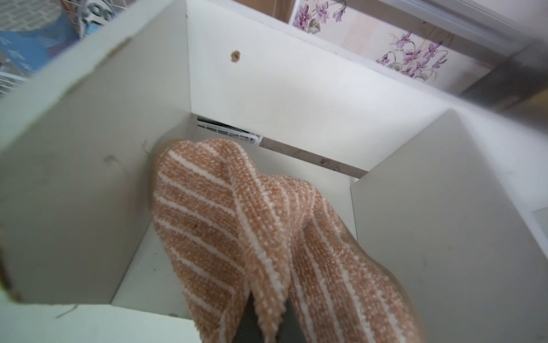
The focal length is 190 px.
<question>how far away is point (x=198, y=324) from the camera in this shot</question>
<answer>9.6 centimetres or so.</answer>
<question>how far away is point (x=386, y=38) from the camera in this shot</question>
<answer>32.5 centimetres or so.</answer>
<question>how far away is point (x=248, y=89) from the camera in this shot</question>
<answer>14.4 centimetres or so.</answer>
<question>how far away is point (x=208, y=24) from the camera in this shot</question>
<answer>11.6 centimetres or so.</answer>
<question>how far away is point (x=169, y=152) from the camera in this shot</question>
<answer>11.8 centimetres or so.</answer>
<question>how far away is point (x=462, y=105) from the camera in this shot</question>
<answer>14.3 centimetres or so.</answer>
